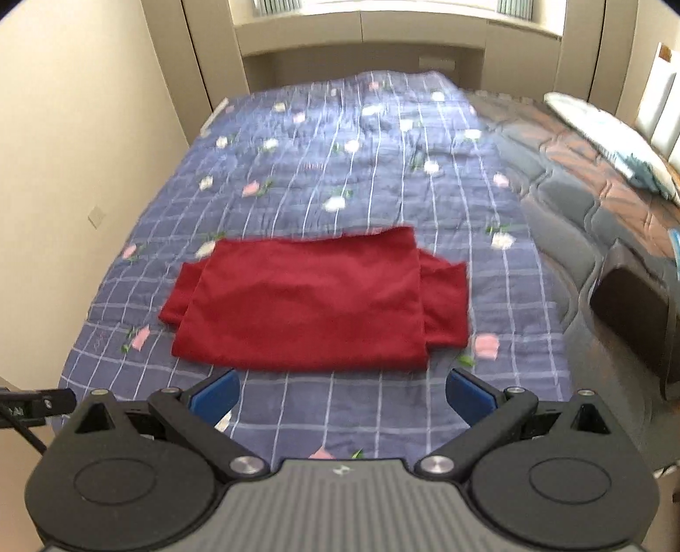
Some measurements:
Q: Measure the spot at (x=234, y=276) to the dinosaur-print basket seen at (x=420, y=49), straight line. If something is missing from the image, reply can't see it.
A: can't see it
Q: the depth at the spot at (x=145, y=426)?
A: 7.6 centimetres.
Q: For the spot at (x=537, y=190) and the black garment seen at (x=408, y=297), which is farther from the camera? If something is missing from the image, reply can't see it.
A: can't see it
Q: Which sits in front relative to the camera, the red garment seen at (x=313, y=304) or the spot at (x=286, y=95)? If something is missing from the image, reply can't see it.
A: The red garment seen at (x=313, y=304).
